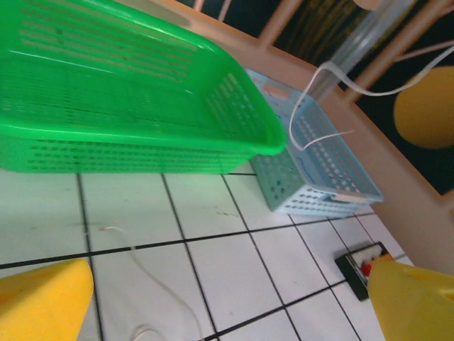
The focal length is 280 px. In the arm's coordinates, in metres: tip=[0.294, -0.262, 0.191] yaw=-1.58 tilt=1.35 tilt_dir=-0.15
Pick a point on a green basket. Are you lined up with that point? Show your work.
Green basket: pixel (111, 89)
Where the gripper would land if it went straight down: below the picture
Offset right in the picture ≈ -0.098 m
Offset up in the picture ≈ 0.341 m
Picture right, in the arm's axes = (cos(yaw), sin(yaw)) = (cos(-1.58), sin(-1.58)) = (-0.009, -1.000)
Picture up, in the arm's axes = (-sin(yaw), cos(yaw)) = (1.000, -0.009)
Move = offset right × picture right + offset up × picture up = -0.098 × (-0.009, -1.000) + 0.341 × (1.000, -0.009) = (0.342, 0.095) m
Goal = tip + move = (0.294, -0.262) + (0.342, 0.095) = (0.636, -0.167) m
Length of the move = √(0.342² + 0.095²) = 0.355 m
Lined up (within 0.02 m)? 0.355 ≥ 0.02, so no
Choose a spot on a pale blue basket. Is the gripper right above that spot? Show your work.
Pale blue basket: pixel (289, 177)
Where the gripper would land if it went straight down: below the picture
Offset right in the picture ≈ 0.172 m
Offset up in the picture ≈ 0.250 m
Picture right, in the arm's axes = (cos(yaw), sin(yaw)) = (cos(-1.58), sin(-1.58)) = (-0.009, -1.000)
Picture up, in the arm's axes = (-sin(yaw), cos(yaw)) = (1.000, -0.009)
Move = offset right × picture right + offset up × picture up = 0.172 × (-0.009, -1.000) + 0.250 × (1.000, -0.009) = (0.248, -0.174) m
Goal = tip + move = (0.294, -0.262) + (0.248, -0.174) = (0.542, -0.436) m
Length of the move = √(0.248² + (-0.174)²) = 0.303 m
Lined up (within 0.02 m)? 0.303 ≥ 0.02, so no
